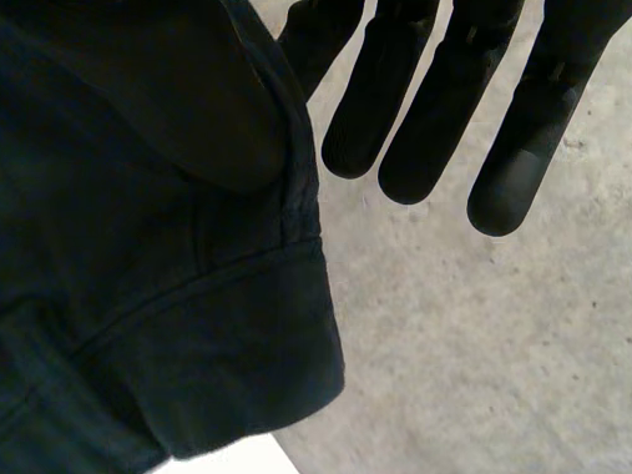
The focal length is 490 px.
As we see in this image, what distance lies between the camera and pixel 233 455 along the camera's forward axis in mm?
616

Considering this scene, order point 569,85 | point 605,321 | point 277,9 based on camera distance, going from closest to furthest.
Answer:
point 569,85 < point 605,321 < point 277,9

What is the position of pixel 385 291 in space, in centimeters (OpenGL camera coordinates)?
(9.5, -7.3, -66.4)

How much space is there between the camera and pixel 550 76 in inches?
4.51

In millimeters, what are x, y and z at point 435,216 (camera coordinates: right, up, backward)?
(160, 28, -647)

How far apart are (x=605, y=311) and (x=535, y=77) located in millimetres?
526

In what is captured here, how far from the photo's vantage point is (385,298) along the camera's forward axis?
2.175ft

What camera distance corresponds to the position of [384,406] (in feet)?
2.141

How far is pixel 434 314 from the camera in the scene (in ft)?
2.089

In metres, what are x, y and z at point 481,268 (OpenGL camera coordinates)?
(0.211, -0.040, -0.617)

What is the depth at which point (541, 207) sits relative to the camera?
584 mm

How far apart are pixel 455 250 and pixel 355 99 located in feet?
1.737

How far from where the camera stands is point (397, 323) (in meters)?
0.655

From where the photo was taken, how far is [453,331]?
2.052 feet

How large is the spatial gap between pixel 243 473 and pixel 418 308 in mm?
295

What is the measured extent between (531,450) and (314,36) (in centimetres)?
59.6

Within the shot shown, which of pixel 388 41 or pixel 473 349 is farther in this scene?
pixel 473 349

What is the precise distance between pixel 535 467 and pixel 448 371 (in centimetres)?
14.5

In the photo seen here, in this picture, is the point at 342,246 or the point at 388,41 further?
the point at 342,246

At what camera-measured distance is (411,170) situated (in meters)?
0.133

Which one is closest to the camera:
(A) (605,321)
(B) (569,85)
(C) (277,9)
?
(B) (569,85)

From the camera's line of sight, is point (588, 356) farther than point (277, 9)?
No

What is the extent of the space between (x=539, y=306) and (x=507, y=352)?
68 millimetres
